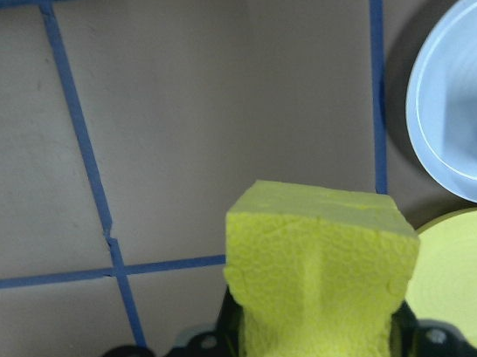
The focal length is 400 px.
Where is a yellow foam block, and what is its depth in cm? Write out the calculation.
Pixel: (321, 258)
Edge pixels: (224, 270), (410, 277)
Size in pixels = √((410 − 224)² + (277 − 270)²) = 186 px
Actual size ≈ 5.6 cm
Depth = focal length × actual size ÷ size in pixels = 400 × 5.6 ÷ 186 = 12.0 cm
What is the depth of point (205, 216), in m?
0.359
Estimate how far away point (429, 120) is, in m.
0.326
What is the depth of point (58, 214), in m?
0.356
